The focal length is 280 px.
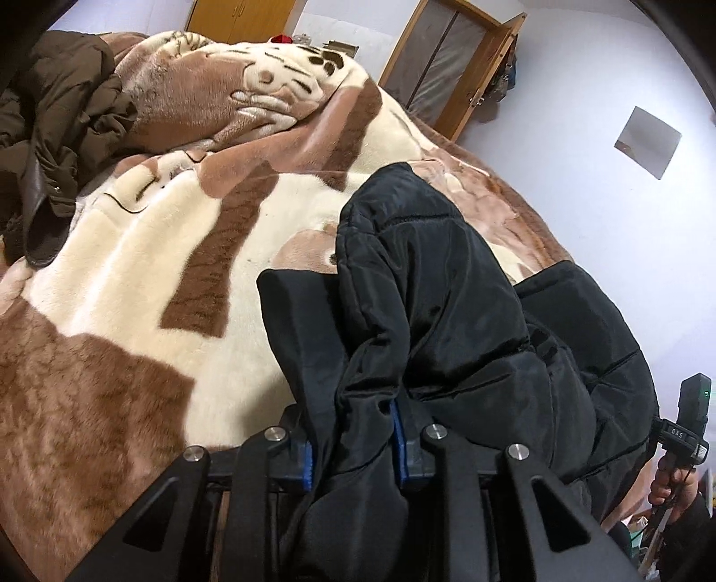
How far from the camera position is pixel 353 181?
1.540 feet

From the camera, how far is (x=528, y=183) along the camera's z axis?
153.4cm

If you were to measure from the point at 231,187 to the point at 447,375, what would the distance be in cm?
41.5

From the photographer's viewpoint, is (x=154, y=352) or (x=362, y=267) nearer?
(x=362, y=267)

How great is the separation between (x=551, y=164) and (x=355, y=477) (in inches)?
81.47

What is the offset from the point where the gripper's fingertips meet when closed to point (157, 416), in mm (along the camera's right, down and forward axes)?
(-157, 52, 35)

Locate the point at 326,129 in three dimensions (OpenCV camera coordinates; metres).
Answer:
(-0.056, -0.368, 0.483)

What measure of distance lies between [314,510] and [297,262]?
0.966 feet

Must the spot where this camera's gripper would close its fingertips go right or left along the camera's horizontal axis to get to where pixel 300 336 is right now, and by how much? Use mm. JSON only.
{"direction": "left", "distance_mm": 19}

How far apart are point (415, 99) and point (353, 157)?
2728 mm

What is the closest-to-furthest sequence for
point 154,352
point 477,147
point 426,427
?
point 426,427
point 154,352
point 477,147

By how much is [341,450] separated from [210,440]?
0.154 m

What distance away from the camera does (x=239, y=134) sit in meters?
0.403

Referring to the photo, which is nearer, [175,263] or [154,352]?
[154,352]

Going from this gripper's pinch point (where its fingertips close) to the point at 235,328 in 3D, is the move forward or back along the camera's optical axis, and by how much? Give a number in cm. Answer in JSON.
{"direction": "forward", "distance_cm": 11.7}

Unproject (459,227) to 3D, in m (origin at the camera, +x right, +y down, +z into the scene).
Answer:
(0.053, -0.040, 0.127)

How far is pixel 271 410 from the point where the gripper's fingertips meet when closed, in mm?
120

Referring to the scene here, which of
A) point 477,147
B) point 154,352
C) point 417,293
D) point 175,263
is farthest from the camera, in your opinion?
point 477,147

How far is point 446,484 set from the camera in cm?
5.5

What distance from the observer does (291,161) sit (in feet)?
1.555

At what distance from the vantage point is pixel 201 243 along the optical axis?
29.1 cm

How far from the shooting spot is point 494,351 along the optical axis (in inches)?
4.19

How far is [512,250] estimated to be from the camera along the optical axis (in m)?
0.605

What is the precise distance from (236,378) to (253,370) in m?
0.018

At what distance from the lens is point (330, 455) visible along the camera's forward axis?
8.1 centimetres

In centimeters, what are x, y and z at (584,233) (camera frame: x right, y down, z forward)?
(130.7, -41.8, 111.5)

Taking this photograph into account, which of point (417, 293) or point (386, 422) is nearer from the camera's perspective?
point (386, 422)
